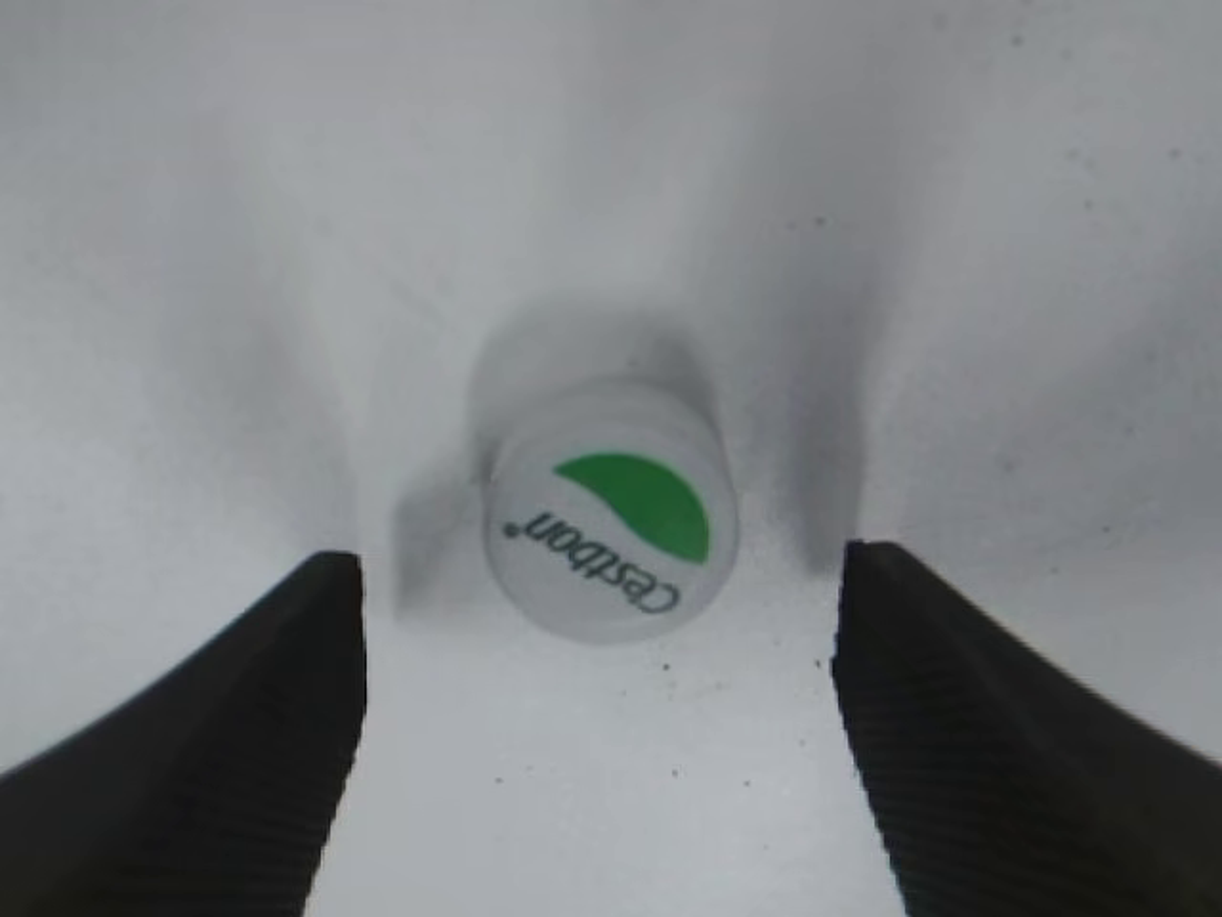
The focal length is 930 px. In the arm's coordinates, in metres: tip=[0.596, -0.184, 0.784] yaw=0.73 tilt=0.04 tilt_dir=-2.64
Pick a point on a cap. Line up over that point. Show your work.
Cap: pixel (608, 505)
Going straight down, the gripper lands at: (606, 620)
Offset right in the image ~ 0.000 m
Offset up in the image ~ 0.021 m
Image right, in the arm's axes = (cos(yaw), sin(yaw)) = (cos(0.73), sin(0.73)) = (0.745, 0.667)
Image up, in the arm's axes = (-sin(yaw), cos(yaw)) = (-0.667, 0.745)
Move = offset right * image right + offset up * image up = 0.000 * (0.745, 0.667) + 0.021 * (-0.667, 0.745) = (-0.014, 0.016) m
Target = tip + move = (0.596, -0.184) + (-0.014, 0.016) = (0.582, -0.168) m
Distance to move = sqrt((-0.014)**2 + 0.016**2) = 0.021 m
Lined up before moving (within 0.02 m)? 0.021 >= 0.02, so no
